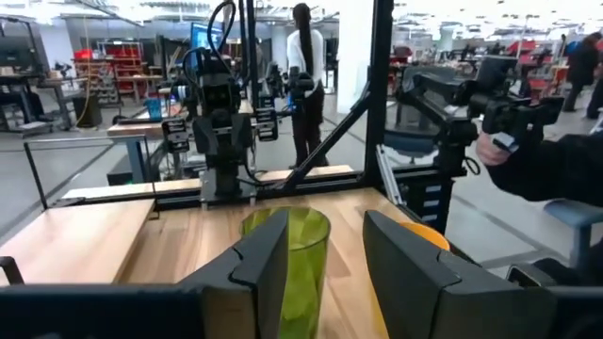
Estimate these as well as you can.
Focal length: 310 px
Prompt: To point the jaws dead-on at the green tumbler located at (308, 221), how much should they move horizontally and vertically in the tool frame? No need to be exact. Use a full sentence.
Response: The in-plane displacement from the gripper axis to the green tumbler located at (308, 221) amounts to 1 cm to the left and 11 cm down.

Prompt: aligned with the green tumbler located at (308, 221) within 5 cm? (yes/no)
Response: No

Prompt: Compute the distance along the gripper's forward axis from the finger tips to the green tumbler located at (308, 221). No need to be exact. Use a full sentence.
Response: Along where the gripper points, the separation between its tips and the green tumbler located at (308, 221) is 20 cm.

